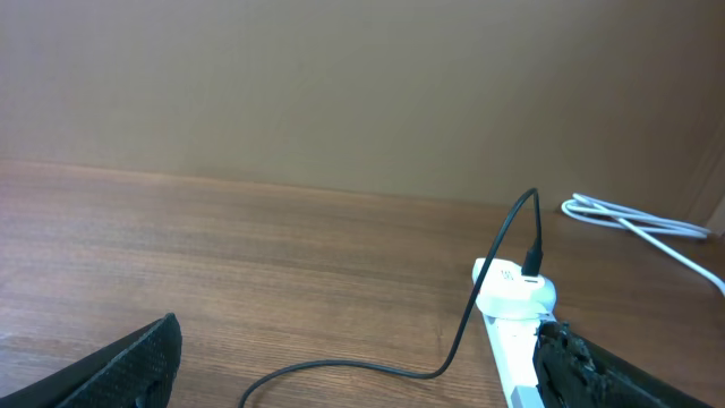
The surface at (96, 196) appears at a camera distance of 562 mm.
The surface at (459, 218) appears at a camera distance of 585 mm.
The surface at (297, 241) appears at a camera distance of 487 mm.
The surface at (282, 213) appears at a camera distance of 554 mm.
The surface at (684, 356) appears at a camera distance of 350 mm.
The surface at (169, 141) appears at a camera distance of 635 mm.
